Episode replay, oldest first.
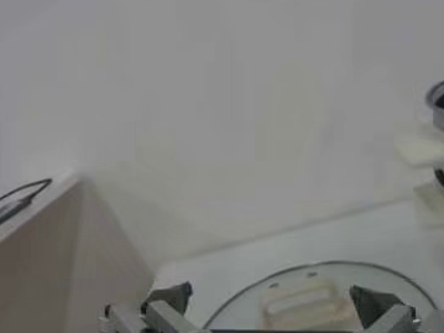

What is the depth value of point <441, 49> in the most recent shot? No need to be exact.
about 582 mm
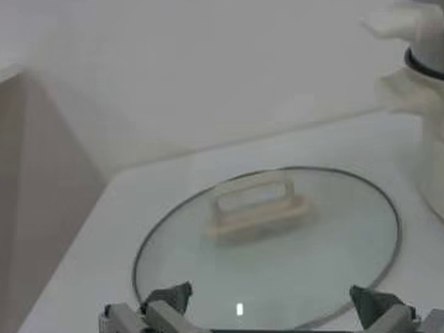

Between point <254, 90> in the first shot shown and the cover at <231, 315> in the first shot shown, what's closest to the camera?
the cover at <231, 315> in the first shot shown
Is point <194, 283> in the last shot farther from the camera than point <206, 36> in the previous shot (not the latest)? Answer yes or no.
no
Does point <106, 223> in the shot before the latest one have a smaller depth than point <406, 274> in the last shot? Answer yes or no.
no
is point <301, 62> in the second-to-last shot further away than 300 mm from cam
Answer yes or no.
yes
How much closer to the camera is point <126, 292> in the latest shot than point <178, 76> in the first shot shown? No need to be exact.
227 mm
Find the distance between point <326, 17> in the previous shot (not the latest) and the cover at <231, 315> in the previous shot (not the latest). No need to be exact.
about 438 mm
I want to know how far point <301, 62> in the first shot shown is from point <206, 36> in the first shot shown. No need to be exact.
about 146 mm
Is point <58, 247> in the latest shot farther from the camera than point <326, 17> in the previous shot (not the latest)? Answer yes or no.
yes
